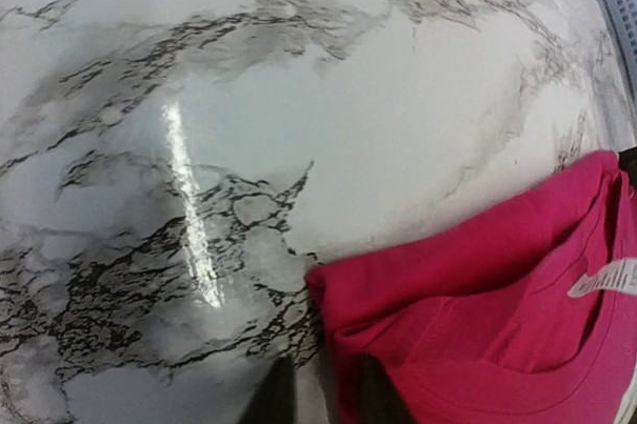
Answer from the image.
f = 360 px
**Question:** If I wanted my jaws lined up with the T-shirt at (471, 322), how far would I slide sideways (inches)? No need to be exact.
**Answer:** For the T-shirt at (471, 322): 2 in right.

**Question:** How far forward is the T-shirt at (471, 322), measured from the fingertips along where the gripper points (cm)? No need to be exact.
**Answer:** 2 cm more.

